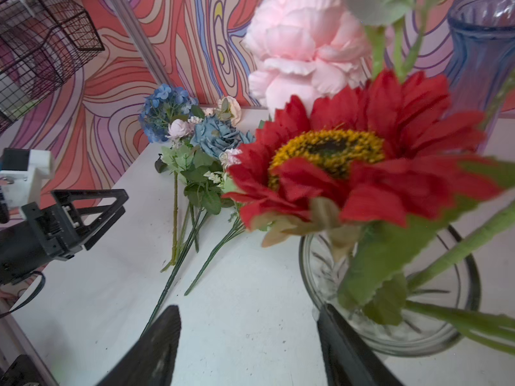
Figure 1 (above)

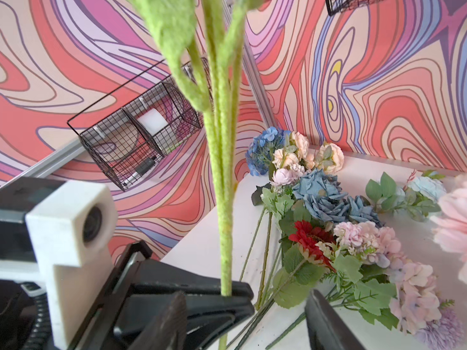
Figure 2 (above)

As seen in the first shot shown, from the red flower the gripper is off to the left.
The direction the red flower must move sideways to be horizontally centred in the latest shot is left.
